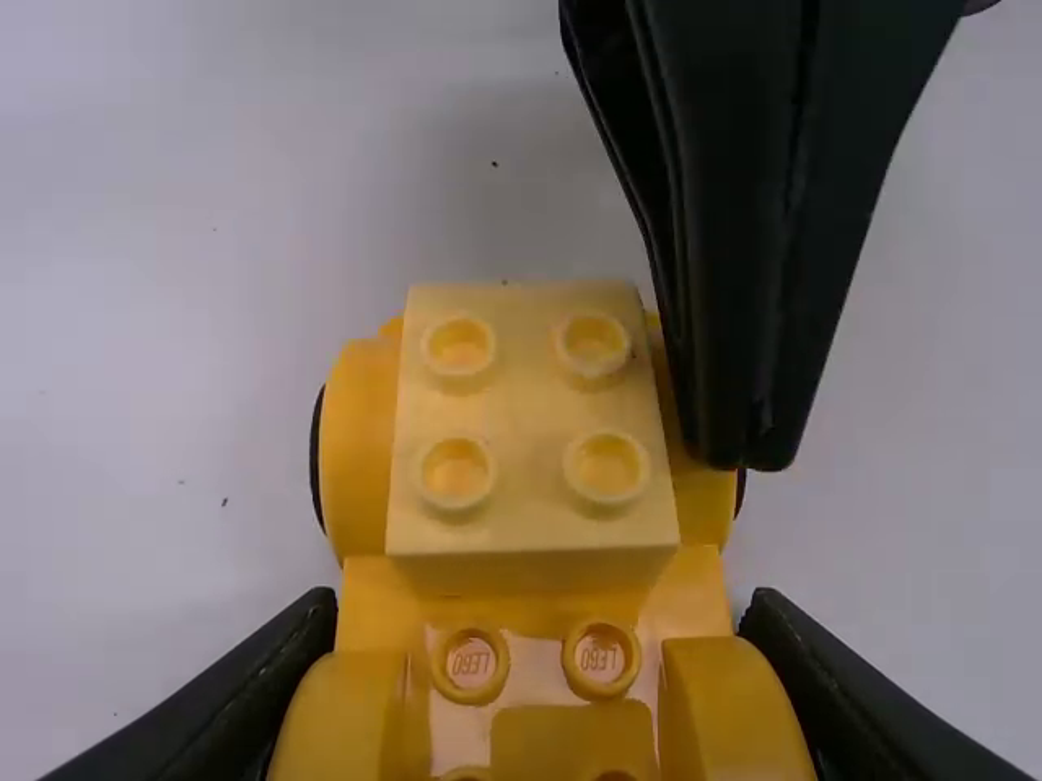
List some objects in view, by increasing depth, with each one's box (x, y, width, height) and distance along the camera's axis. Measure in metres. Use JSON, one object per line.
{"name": "pale yellow toy brick", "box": [386, 281, 293, 313], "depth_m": 0.074}
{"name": "pale yellow toy brick", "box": [490, 700, 169, 81], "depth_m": 0.075}

